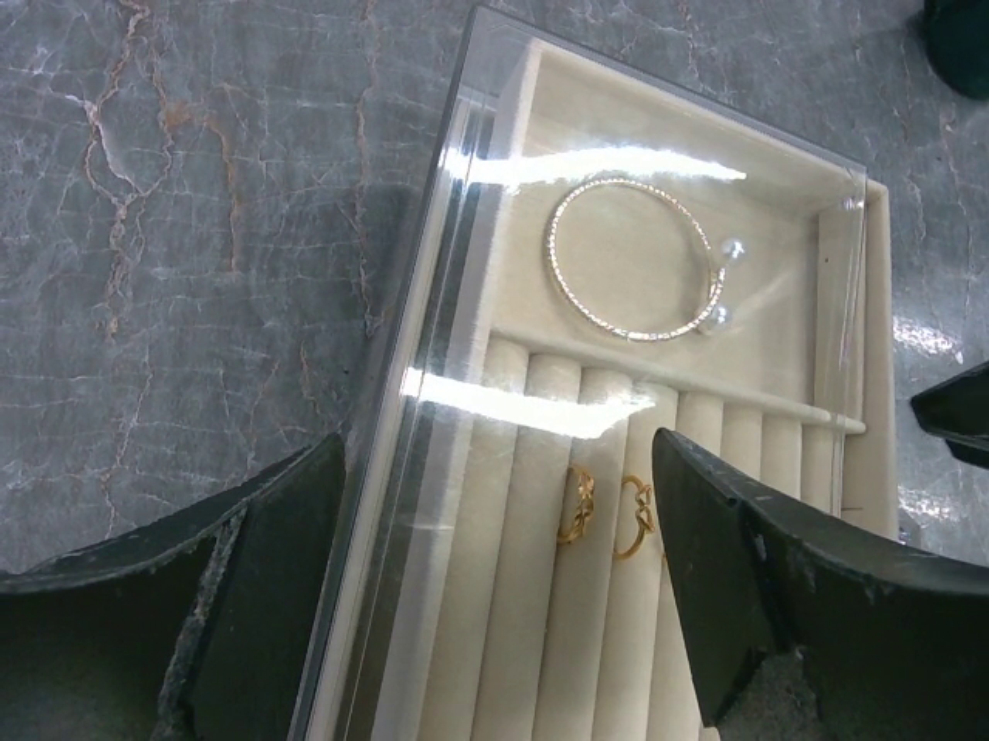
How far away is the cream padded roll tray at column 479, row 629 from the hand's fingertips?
4.2 cm
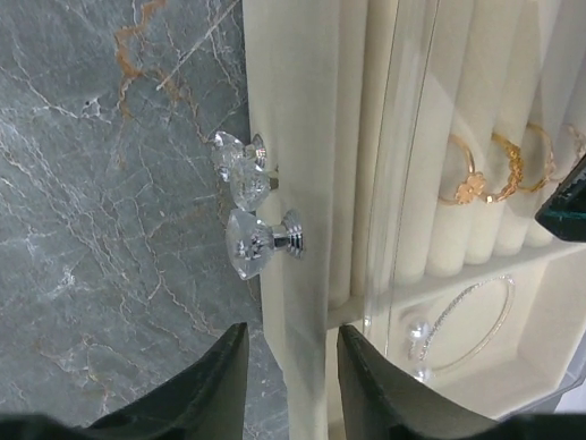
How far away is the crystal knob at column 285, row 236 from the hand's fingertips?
3.2 cm
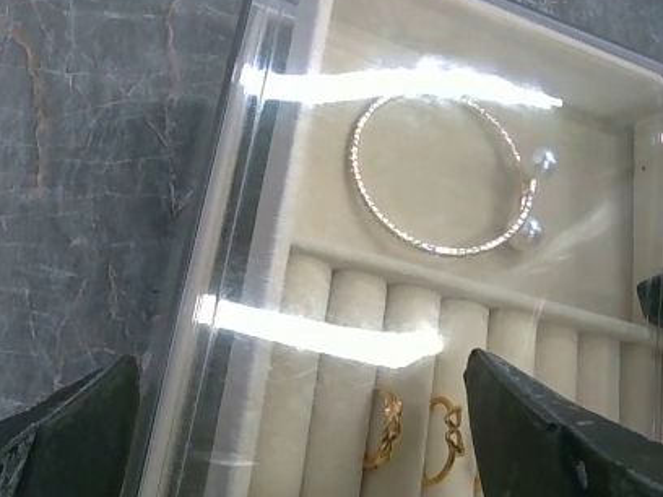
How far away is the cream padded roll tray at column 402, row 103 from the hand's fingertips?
9.0 cm
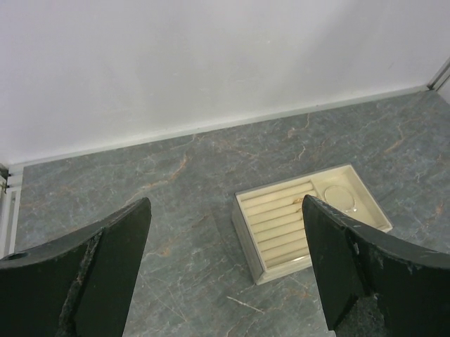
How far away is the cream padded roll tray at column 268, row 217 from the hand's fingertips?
32.5 cm
